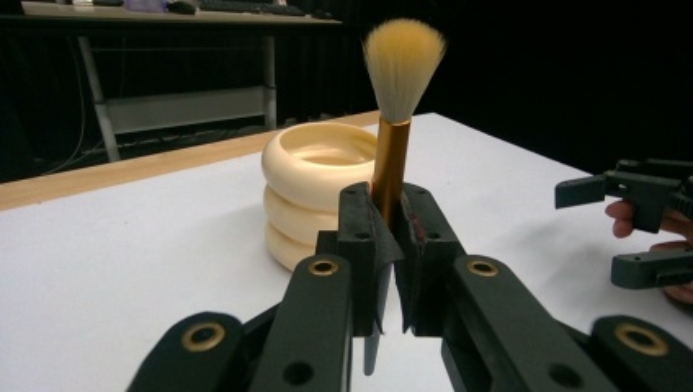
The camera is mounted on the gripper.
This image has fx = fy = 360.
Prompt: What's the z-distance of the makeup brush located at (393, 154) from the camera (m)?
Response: roughly 0.094 meters

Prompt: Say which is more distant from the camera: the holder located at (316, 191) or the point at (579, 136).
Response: the point at (579, 136)

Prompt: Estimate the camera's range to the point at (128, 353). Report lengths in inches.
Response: roughly 8.3 inches

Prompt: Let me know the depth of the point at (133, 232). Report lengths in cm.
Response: roughly 30.4 centimeters

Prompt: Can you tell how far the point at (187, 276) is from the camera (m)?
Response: roughly 0.268 meters

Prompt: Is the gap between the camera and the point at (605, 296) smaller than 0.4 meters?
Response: yep

